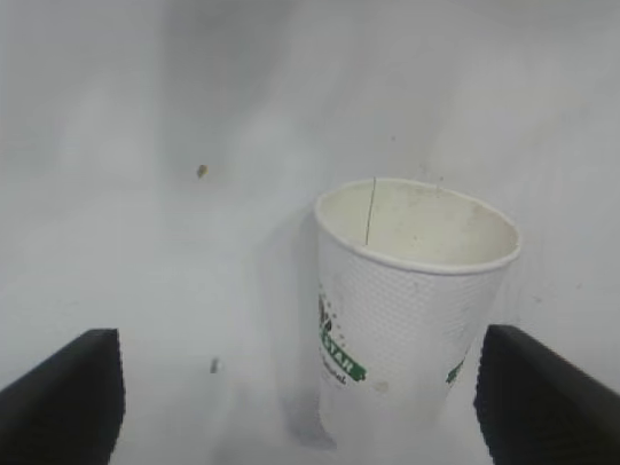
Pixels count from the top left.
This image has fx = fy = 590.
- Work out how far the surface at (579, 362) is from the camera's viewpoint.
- About 31.7 cm.
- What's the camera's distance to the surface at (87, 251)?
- About 32.5 cm.
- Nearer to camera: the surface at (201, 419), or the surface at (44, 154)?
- The surface at (44, 154).
